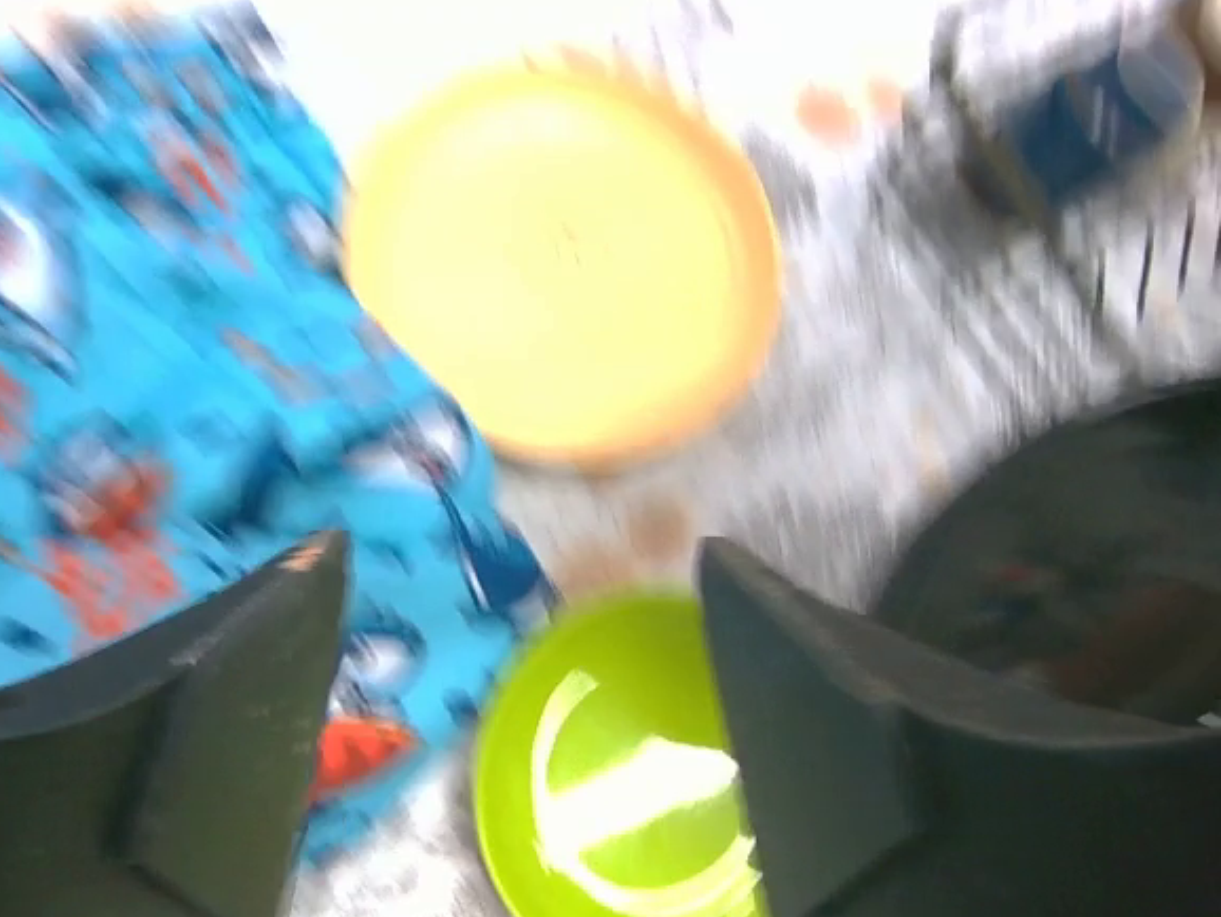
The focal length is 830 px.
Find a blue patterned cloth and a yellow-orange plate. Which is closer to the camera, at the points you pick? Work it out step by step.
Blue patterned cloth: at (138, 387), depth ≈ 32.2 cm
Yellow-orange plate: at (567, 246), depth ≈ 40.4 cm
Comparison: 32.2 < 40.4
Answer: blue patterned cloth
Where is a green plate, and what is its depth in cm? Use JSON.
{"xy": [617, 846], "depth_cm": 33.6}
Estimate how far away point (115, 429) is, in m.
0.317
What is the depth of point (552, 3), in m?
0.448
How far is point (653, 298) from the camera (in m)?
0.403
